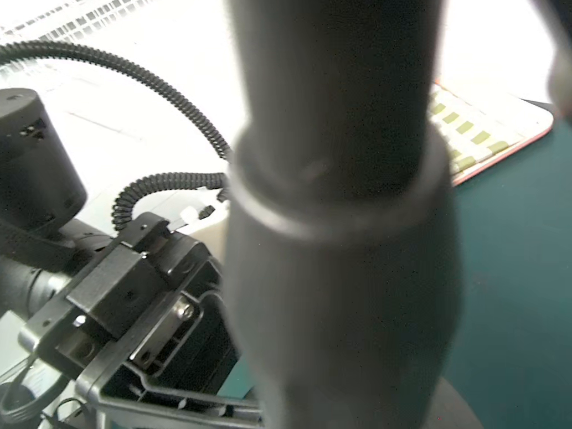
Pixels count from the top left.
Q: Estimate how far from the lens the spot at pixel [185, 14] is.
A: 60.4cm
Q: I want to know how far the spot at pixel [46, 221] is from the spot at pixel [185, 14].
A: 50.0cm
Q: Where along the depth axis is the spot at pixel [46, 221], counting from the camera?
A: 21.0cm
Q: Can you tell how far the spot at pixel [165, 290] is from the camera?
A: 18.5cm
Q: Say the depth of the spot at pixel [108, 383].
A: 16.8cm
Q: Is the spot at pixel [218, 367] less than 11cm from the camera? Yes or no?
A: no
